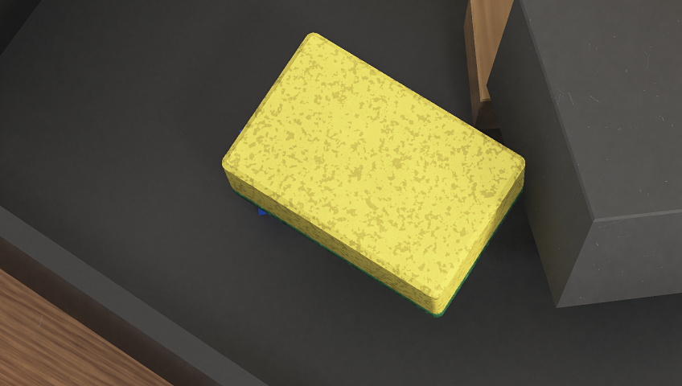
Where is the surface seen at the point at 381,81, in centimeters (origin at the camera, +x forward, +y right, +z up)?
(77.7, 1.5, 4.0)

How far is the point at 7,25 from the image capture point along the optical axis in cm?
87.4

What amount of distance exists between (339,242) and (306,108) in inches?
1.96

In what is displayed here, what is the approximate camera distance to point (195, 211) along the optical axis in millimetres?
873

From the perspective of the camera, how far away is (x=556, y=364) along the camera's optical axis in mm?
859

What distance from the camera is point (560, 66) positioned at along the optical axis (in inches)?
30.26

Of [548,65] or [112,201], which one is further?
[112,201]

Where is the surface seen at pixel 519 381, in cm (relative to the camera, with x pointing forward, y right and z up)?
(85.7, 7.1, -7.5)

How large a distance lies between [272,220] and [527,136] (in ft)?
0.428

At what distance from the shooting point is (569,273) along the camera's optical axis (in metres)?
0.762

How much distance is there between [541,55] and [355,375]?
16.4 centimetres

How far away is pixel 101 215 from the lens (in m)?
0.873

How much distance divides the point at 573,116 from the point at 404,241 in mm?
74

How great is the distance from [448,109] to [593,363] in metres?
0.119

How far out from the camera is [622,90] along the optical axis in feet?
2.514

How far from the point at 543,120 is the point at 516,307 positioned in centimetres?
11.7

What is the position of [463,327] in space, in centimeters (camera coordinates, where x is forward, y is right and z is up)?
(86.2, 4.9, -5.4)

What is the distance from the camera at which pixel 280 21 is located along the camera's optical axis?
892 millimetres

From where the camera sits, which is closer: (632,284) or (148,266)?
(632,284)

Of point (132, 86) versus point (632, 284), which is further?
point (132, 86)

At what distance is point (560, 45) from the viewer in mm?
774
